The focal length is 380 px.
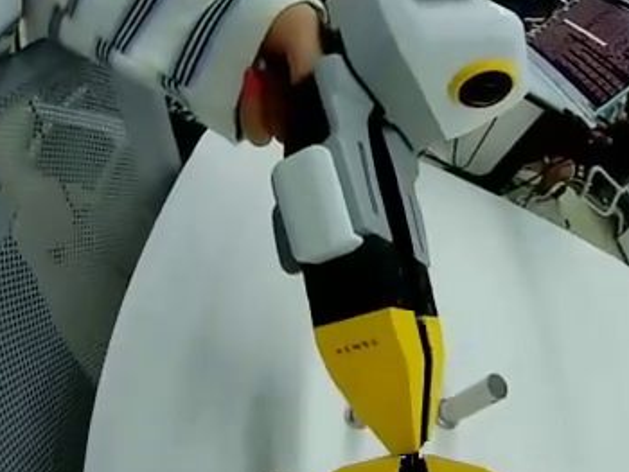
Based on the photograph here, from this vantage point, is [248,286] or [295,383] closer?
[295,383]

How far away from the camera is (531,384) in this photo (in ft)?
1.02

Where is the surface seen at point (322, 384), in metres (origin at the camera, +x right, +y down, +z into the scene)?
(0.003, 0.104, 0.253)

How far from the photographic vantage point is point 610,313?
17.94 inches

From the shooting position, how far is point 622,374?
0.37 m

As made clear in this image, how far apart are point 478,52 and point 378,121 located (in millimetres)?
51

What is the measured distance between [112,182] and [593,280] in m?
0.67

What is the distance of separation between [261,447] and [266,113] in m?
0.19

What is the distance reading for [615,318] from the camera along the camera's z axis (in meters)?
0.45

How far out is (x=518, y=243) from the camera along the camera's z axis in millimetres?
470

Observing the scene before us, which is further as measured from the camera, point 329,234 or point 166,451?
point 166,451

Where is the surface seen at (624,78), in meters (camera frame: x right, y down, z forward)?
(0.427, -0.258, 0.384)

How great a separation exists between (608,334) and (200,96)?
0.57m

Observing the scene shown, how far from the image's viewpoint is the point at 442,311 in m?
0.34

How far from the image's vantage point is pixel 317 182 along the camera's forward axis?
105 millimetres

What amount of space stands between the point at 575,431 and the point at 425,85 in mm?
375

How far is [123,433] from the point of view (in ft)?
0.62

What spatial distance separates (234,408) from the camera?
22.3 centimetres

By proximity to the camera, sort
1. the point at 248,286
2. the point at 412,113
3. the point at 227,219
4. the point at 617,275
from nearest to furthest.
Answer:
the point at 412,113 → the point at 248,286 → the point at 227,219 → the point at 617,275

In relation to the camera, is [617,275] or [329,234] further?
[617,275]

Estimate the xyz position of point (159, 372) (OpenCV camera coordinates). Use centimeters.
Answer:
(-10.5, 8.3, 22.2)

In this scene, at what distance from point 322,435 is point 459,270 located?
24.1 centimetres

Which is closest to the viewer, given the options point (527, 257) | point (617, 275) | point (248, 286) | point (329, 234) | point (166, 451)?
point (329, 234)
